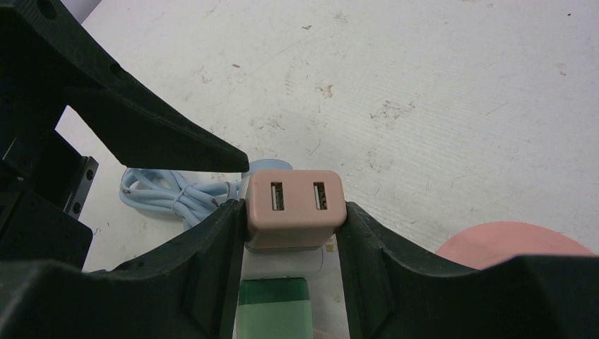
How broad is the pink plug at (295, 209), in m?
approximately 0.040 m
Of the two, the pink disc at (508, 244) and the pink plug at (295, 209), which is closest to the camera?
the pink plug
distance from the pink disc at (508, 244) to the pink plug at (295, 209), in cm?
approximately 13.4 cm
